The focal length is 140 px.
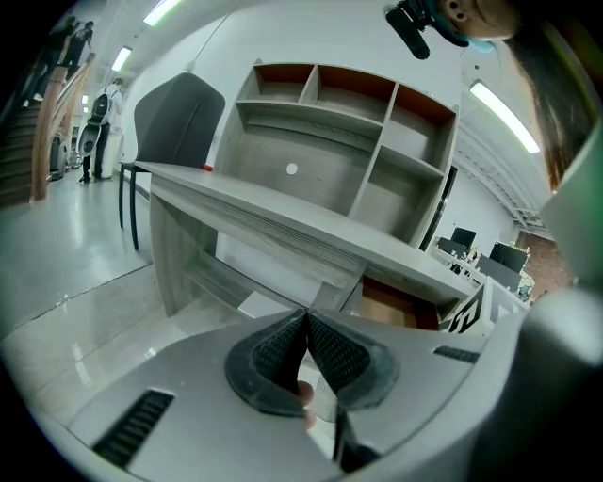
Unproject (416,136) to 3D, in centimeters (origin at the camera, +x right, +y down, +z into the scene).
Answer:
(45.8, -42.1, 40.1)

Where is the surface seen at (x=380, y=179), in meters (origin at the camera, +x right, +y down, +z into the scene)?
(0.302, -0.240, 0.492)

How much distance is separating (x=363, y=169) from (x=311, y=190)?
8.90 inches

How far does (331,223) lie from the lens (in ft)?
0.775

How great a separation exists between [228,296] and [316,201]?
54.2cm

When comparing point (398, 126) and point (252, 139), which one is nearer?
point (398, 126)

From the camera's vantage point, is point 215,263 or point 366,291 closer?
point 366,291

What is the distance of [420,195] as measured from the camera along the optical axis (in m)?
0.458

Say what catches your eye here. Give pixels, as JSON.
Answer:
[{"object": "dark chair", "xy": [173, 117]}]

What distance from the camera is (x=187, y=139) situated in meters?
0.437

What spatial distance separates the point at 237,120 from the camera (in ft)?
1.633

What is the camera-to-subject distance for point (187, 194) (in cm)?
25.0

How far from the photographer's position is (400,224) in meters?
0.510

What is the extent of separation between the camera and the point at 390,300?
0.266m

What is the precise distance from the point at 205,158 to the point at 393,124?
873mm

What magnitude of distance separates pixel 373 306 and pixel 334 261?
14.2 cm

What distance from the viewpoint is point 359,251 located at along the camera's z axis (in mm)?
152

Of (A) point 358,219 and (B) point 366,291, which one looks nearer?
(B) point 366,291
